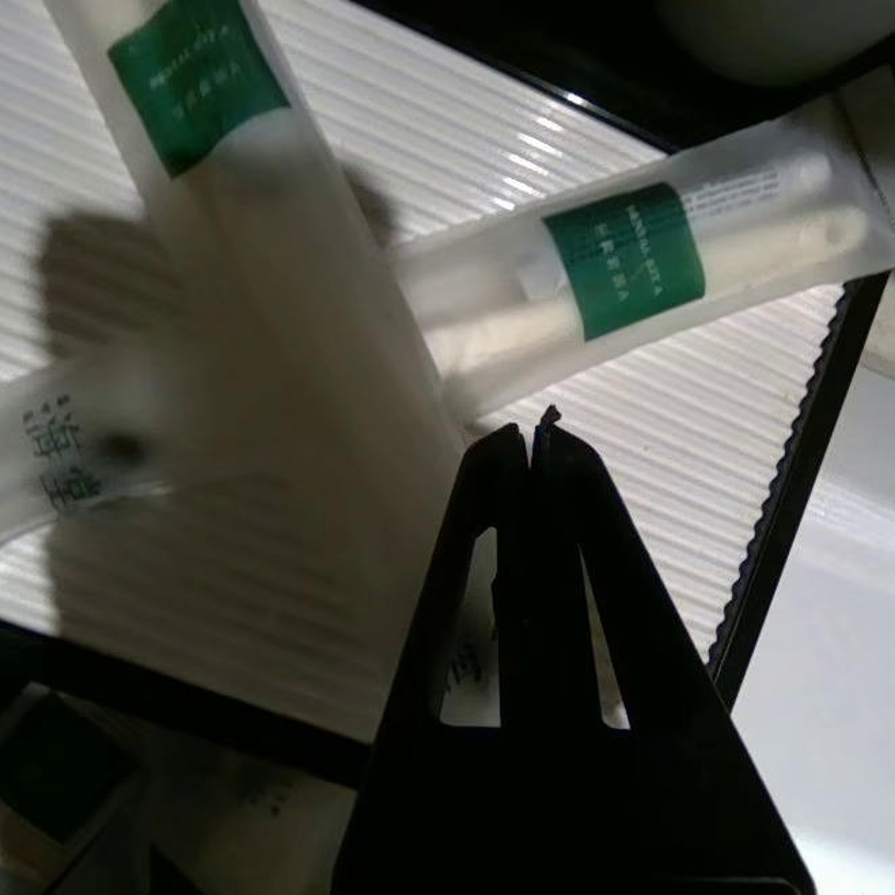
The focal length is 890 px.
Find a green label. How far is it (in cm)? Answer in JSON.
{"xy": [192, 69], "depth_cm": 16.8}
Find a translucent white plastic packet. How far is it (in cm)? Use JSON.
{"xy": [789, 208], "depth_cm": 20.7}
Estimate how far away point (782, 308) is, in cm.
21.5
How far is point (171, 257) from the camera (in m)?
0.182
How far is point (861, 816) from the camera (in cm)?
45.4
